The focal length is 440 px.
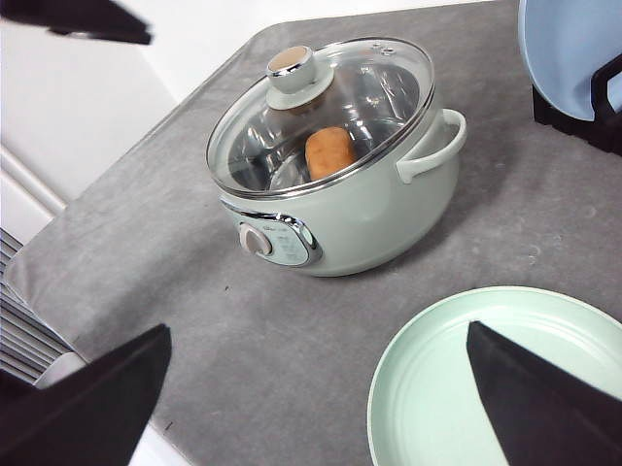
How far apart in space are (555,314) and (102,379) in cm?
33.4

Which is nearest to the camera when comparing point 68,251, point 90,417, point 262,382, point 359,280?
point 90,417

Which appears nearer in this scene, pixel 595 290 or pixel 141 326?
pixel 595 290

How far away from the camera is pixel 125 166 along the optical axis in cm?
83.8

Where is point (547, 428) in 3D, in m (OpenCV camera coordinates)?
(0.046, 0.039, 0.088)

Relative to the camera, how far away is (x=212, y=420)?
409 mm

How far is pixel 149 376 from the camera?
108 mm

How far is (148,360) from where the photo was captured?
0.107 meters

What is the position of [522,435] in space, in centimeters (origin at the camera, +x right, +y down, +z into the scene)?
(4.5, 4.5, 9.7)

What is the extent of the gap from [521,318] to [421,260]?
0.114 metres

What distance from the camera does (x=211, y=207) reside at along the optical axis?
2.098ft

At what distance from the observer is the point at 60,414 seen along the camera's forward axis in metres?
0.078

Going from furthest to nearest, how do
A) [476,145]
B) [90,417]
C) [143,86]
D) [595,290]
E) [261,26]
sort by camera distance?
[143,86] → [261,26] → [476,145] → [595,290] → [90,417]

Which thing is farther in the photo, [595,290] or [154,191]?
[154,191]

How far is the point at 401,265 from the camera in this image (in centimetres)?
44.3

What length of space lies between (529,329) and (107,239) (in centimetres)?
60.7

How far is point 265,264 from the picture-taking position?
518 mm

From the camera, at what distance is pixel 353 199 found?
1.200 feet

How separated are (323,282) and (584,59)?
34.7 centimetres

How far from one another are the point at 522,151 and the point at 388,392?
1.000 feet

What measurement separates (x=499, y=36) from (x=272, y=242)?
0.492 m

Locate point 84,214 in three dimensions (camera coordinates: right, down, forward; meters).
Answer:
(-0.413, -0.031, 0.774)

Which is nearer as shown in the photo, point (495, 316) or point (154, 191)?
point (495, 316)
